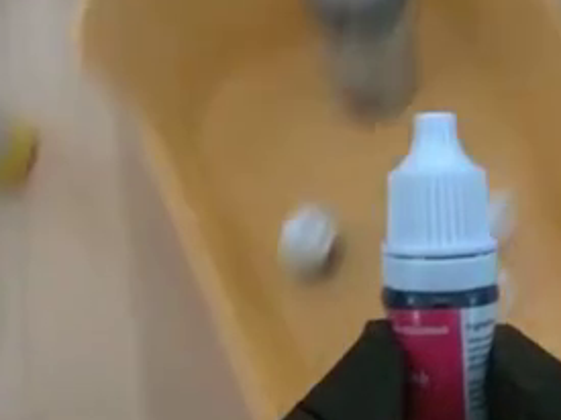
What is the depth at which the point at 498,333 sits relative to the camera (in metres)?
0.100

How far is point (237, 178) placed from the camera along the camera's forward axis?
0.931ft

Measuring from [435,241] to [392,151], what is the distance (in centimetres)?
18.5

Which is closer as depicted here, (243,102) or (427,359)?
(427,359)

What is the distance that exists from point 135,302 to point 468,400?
0.210 m

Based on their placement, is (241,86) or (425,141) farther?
(241,86)

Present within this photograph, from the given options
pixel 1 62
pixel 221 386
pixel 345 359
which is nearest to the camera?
pixel 345 359

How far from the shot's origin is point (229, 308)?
21.9 centimetres

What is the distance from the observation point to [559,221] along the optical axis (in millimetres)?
247

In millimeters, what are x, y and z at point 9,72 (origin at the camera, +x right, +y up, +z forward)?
(-122, 62, 328)

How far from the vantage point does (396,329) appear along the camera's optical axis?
9.6 cm

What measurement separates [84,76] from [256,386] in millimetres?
178

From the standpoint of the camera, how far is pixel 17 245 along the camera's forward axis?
30.2 cm

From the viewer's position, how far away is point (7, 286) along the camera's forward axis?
0.975 feet

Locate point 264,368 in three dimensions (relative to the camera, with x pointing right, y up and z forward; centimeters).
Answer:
(-0.5, -5.3, 22.1)

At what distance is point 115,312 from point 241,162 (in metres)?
0.081

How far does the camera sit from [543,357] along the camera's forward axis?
0.289 feet
